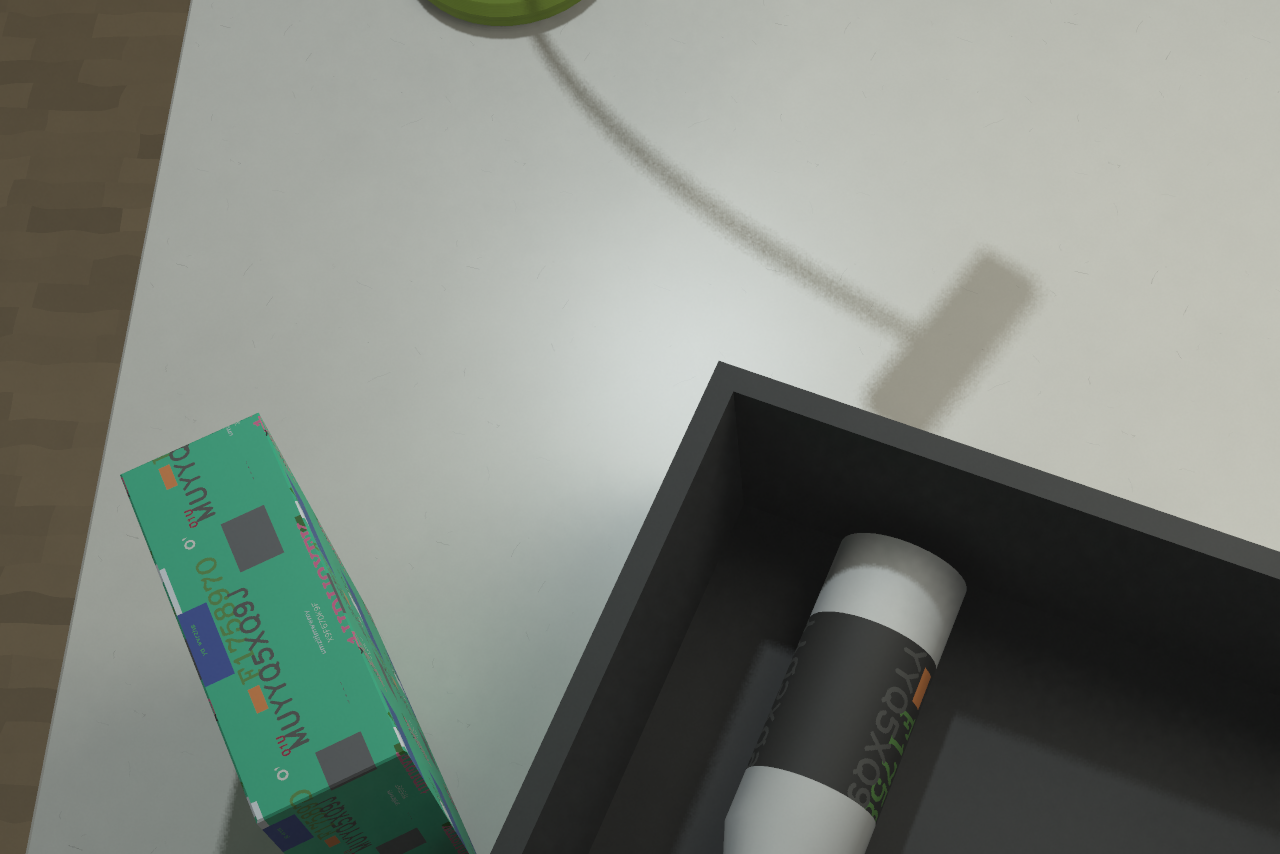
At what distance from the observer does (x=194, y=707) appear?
37.40 inches

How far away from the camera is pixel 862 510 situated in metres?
0.918

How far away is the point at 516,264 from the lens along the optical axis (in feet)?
3.422

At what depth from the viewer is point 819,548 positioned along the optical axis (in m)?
0.956

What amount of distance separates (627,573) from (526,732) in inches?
5.34

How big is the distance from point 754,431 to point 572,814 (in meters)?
0.183

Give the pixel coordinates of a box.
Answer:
(289, 654)

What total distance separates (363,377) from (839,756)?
0.324m

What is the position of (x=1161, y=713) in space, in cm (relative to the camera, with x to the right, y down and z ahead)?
(23.3, 12.8, 90.7)

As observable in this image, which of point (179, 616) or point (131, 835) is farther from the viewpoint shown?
point (131, 835)

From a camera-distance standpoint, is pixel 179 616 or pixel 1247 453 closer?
pixel 179 616

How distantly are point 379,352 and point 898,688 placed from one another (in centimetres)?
32.5

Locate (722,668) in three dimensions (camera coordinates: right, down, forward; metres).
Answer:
(0.038, 0.111, 0.934)

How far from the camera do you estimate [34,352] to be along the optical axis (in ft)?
6.285

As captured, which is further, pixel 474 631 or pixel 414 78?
pixel 414 78

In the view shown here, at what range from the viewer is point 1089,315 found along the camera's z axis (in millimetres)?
1003

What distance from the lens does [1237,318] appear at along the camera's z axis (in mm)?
995

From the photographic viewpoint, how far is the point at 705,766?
35.98 inches
